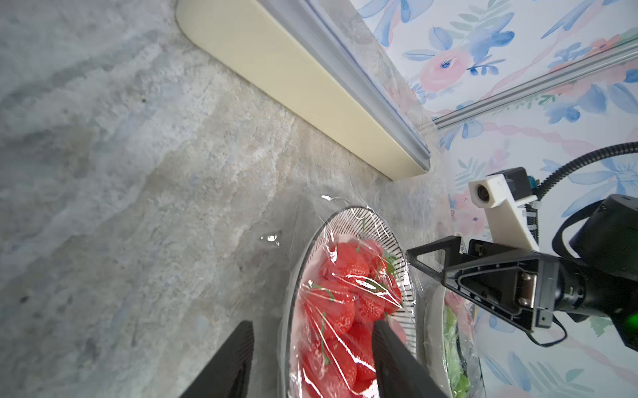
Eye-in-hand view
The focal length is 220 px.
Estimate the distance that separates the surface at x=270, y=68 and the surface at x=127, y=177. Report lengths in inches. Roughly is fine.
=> Roughly 5 in in a straight line.
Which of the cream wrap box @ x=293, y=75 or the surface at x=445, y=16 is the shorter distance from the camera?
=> The cream wrap box @ x=293, y=75 sits closer.
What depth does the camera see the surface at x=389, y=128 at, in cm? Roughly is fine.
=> I'd say 25 cm.
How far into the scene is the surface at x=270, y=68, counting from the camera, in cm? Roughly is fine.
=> It's roughly 17 cm from the lens.
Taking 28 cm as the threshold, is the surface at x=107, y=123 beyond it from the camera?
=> no
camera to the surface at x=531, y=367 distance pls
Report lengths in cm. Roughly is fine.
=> Around 59 cm.
